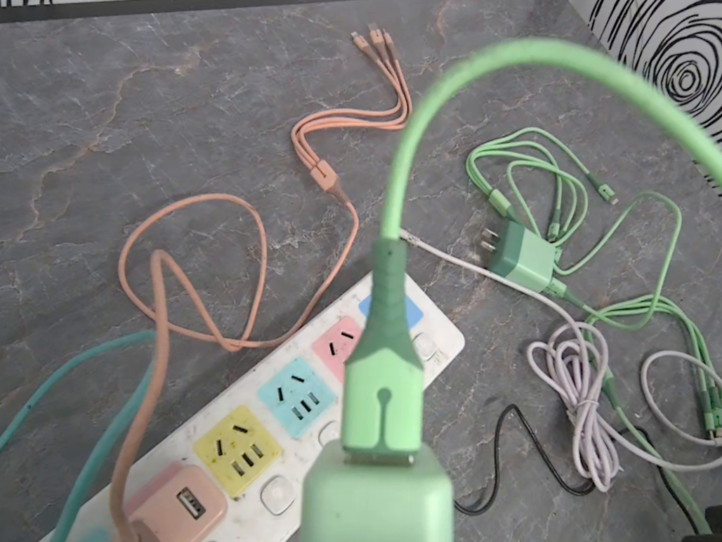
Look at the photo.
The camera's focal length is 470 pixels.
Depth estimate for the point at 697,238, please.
49 centimeters.
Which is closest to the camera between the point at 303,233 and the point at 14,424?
The point at 14,424.
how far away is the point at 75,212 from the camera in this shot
32 centimeters.
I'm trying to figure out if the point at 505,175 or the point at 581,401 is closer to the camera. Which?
The point at 581,401.
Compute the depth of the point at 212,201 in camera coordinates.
35 centimeters.
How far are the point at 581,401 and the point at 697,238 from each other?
27 centimeters.
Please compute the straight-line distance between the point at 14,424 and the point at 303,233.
20 centimeters.
